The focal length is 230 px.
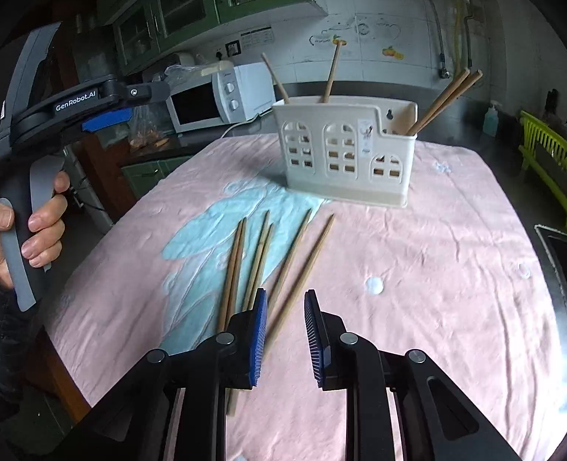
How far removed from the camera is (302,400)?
0.15m

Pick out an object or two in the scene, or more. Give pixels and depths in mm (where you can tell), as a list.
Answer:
- cream plastic utensil holder (345, 150): 276 mm
- white microwave (224, 96): 769 mm
- green dish rack (550, 161)

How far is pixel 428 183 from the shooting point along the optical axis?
33.3 centimetres

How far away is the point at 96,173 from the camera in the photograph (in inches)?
36.14

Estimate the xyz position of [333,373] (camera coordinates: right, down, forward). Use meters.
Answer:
(0.016, 0.047, 0.063)

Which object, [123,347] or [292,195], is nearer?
[123,347]

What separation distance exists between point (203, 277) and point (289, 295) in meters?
0.11

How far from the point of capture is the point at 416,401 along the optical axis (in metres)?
0.04

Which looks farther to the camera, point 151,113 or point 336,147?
point 151,113

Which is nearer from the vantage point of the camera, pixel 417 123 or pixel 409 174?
pixel 417 123

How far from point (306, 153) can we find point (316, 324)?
26.7cm

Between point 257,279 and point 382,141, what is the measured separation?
0.730ft

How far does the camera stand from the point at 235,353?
0.07m

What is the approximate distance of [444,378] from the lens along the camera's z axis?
0.156ft

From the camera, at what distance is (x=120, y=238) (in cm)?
36.0

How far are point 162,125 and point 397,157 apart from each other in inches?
49.69

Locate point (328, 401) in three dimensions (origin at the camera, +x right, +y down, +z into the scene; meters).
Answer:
(0.036, 0.135, 0.141)

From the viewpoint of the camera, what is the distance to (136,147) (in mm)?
1010
